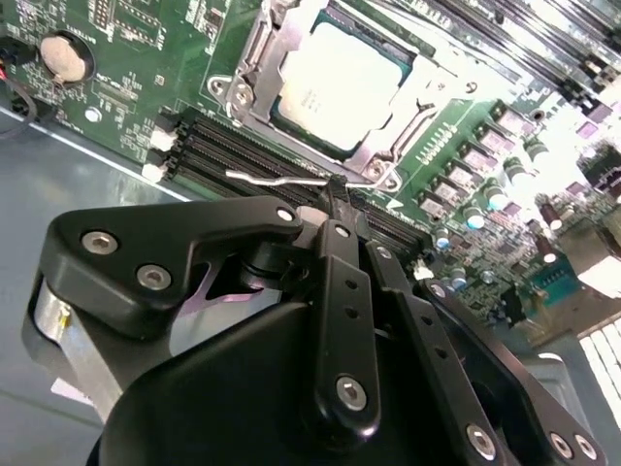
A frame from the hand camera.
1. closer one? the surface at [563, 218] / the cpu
the cpu
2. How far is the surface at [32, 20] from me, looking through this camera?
approx. 168mm
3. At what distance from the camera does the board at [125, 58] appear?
approx. 172mm
